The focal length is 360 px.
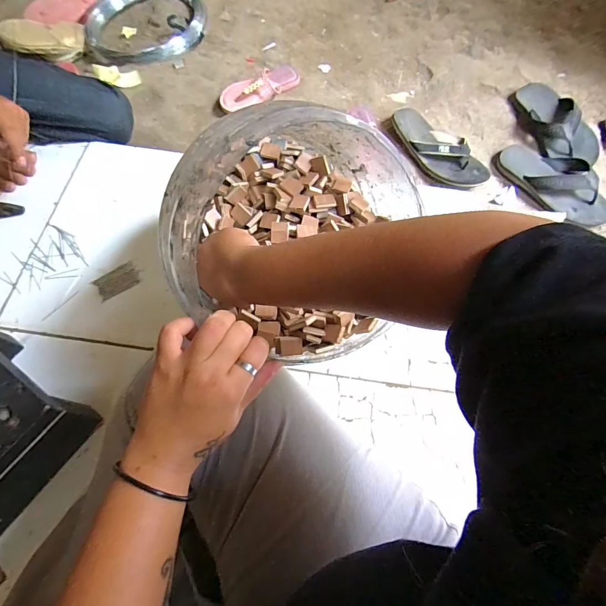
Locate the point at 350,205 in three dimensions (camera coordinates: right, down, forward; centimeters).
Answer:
(5.6, -11.5, 42.3)

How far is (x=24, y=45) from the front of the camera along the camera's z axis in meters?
0.94

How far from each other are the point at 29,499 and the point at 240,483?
0.34m

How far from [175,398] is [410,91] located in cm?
98.0

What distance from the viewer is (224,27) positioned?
3.317 ft

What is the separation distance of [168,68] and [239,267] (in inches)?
36.49

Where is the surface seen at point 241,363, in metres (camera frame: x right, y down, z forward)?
(-0.045, 0.045, 0.264)

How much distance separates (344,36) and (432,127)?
41.6 centimetres

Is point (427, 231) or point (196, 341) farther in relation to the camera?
point (196, 341)

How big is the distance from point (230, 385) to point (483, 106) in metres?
0.97

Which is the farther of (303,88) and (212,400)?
(303,88)

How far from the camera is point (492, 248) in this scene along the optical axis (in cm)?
19.0

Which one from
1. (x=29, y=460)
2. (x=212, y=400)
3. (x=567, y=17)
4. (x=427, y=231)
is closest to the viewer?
(x=427, y=231)

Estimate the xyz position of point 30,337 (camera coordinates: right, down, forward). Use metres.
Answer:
(-0.418, 0.053, 0.552)

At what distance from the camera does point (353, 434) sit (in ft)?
1.72

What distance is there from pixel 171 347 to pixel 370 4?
125.4cm

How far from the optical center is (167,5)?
42.13 inches

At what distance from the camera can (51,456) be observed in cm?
48.4

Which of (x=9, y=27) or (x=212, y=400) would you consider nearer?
(x=212, y=400)

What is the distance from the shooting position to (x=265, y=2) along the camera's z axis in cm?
108.1

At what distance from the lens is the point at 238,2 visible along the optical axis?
108.9 centimetres

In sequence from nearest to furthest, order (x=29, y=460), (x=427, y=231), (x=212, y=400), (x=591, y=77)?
(x=427, y=231), (x=212, y=400), (x=29, y=460), (x=591, y=77)

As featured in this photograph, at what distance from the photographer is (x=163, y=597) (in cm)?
22.8
